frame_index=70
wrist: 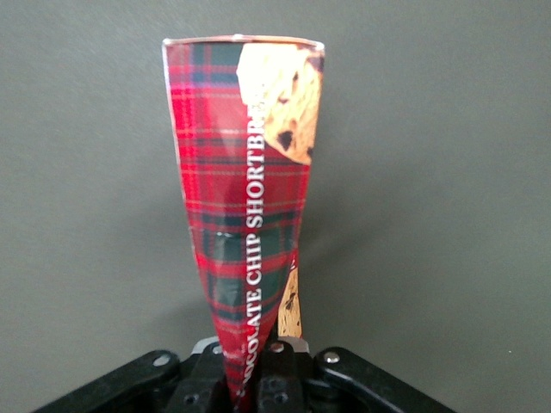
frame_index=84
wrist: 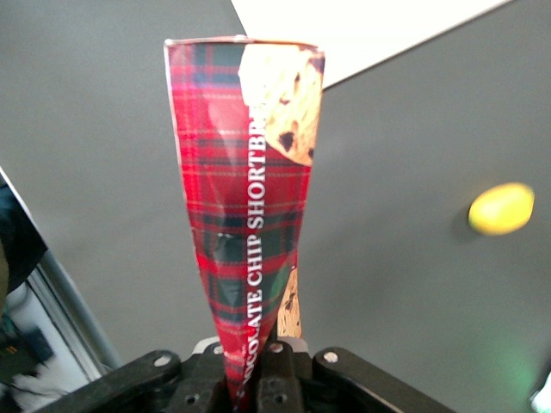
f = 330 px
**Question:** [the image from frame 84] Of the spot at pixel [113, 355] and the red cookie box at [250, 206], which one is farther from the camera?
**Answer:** the spot at pixel [113, 355]

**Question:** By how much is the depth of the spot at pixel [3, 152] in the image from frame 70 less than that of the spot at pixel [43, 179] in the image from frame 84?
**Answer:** 31.5 cm

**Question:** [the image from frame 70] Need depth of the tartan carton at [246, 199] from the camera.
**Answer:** ~8.4 cm

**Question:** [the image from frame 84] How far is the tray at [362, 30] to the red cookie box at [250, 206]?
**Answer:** ~43.2 cm

